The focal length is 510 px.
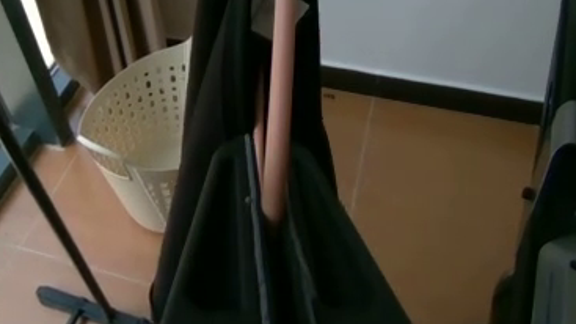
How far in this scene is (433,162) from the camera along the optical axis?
1.558 metres

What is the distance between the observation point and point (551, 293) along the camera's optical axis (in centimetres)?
36.2

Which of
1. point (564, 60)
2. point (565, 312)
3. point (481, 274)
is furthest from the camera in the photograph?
point (481, 274)

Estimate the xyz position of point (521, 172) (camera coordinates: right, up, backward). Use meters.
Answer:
(0.656, -0.030, -1.542)

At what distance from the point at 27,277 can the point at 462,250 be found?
1.140 meters

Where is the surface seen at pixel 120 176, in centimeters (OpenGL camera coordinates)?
(-37.4, -3.2, -110.1)

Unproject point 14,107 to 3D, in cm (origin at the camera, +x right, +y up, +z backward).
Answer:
(-81.5, 16.4, -144.4)

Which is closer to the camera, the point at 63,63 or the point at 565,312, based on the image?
the point at 565,312

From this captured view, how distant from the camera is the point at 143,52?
5.215 ft

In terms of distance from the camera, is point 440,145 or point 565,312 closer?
point 565,312

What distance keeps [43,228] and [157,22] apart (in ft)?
2.282

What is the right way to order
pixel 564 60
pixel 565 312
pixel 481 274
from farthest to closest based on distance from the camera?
pixel 481 274, pixel 564 60, pixel 565 312

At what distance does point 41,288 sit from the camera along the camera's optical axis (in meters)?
1.237

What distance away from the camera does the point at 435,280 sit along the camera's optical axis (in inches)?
51.79

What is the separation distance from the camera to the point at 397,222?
142.1cm

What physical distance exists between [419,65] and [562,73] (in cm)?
115.2

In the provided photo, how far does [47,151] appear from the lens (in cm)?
155.5

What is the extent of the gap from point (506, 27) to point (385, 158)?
46.8 centimetres

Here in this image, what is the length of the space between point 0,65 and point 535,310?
1.385 meters

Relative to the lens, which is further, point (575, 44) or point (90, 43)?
point (90, 43)

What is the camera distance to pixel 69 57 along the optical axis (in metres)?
1.529

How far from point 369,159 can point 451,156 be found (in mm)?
238

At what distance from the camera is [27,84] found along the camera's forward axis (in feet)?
4.411
